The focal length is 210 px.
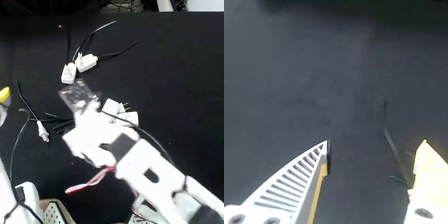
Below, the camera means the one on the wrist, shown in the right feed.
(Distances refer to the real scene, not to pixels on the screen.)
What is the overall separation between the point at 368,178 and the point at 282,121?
142 mm

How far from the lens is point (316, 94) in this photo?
1.037 feet

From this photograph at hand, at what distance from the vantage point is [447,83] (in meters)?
0.303

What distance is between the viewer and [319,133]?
293 millimetres

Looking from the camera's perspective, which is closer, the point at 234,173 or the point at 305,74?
the point at 234,173

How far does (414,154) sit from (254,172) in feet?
0.683

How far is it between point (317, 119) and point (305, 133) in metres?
0.026

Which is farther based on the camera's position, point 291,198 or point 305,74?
point 305,74

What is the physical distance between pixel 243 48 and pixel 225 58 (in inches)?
1.32

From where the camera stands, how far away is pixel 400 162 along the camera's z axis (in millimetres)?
268

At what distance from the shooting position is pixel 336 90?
31.5 centimetres

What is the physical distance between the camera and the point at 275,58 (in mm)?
349

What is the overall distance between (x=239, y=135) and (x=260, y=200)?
0.812 feet

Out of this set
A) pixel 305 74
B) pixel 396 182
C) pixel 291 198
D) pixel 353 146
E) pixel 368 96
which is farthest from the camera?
pixel 305 74

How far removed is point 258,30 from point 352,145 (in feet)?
0.861

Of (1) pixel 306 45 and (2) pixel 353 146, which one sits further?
(1) pixel 306 45

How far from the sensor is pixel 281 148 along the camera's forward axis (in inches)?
11.47

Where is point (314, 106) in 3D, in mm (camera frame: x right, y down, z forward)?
(-31, -9, 309)

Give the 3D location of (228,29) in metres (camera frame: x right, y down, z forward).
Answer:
(-0.191, -0.148, 0.382)

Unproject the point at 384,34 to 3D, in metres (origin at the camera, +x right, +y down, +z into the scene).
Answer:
(0.079, -0.127, 0.346)

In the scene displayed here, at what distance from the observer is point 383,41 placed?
341mm

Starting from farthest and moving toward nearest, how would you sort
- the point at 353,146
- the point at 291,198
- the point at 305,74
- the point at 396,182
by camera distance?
the point at 305,74 → the point at 353,146 → the point at 396,182 → the point at 291,198

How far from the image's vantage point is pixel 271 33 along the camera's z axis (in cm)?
37.0
